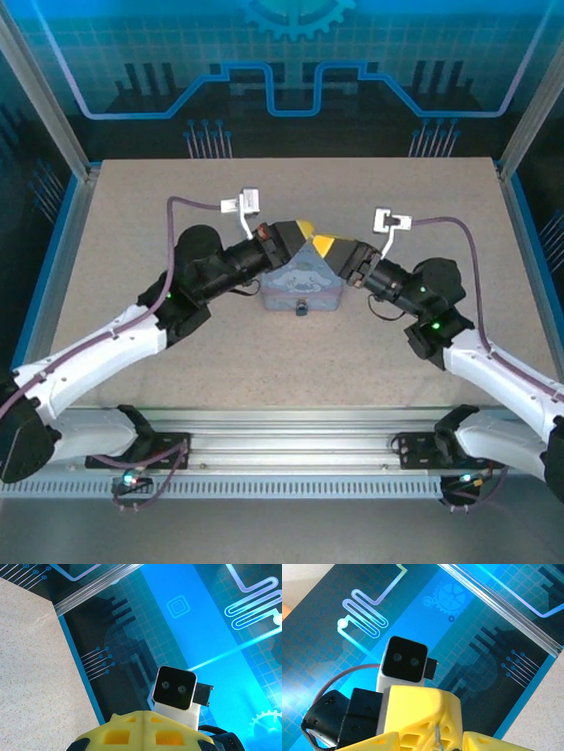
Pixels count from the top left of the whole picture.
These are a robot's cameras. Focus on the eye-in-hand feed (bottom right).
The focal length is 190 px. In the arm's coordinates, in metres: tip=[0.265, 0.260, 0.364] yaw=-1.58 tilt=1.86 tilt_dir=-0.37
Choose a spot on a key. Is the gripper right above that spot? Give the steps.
Key: at (437, 748)
Where the gripper would land: (430, 740)
Offset right in the image: about -0.006 m, ignoring height (the point only appears right of the landing spot because of the viewpoint)
Offset up in the image: about 0.016 m, ignoring height (the point only appears below the landing spot because of the viewpoint)
Image right, in the arm's axes = (cos(yaw), sin(yaw)) = (cos(-1.58), sin(-1.58)) = (-0.009, -1.000)
Image up, in the arm's axes = (-sin(yaw), cos(yaw)) = (1.000, -0.009)
Move = offset right * image right + offset up * image up = -0.006 * (-0.009, -1.000) + 0.016 * (1.000, -0.009) = (0.016, 0.006) m
New position = tip + move = (0.265, 0.260) + (0.016, 0.006) = (0.281, 0.266) m
Length of the move = sqrt(0.016^2 + 0.006^2) = 0.017 m
Lined up (within 0.02 m)? 0.017 < 0.02, so yes
